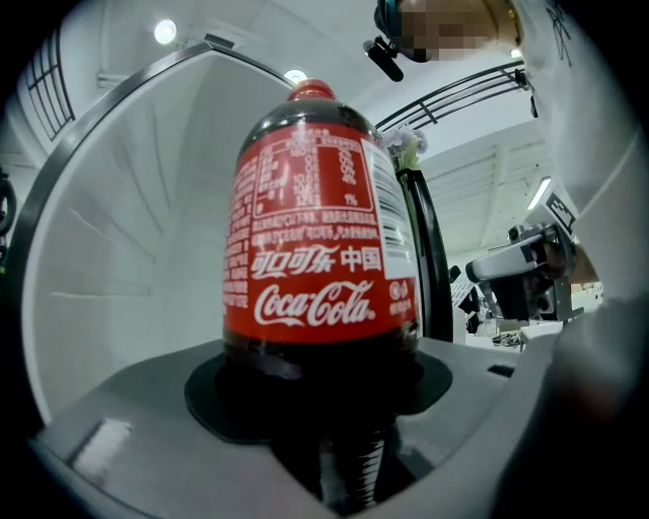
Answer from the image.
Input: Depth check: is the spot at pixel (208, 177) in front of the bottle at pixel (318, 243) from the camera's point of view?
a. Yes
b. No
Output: b. No
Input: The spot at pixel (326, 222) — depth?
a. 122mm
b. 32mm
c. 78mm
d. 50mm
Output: c. 78mm
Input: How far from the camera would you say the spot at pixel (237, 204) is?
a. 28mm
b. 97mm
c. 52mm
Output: b. 97mm
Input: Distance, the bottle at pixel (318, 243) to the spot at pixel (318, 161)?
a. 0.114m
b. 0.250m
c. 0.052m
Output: c. 0.052m
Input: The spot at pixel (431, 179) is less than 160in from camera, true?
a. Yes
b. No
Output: a. Yes
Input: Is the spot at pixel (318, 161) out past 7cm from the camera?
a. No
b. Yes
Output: b. Yes
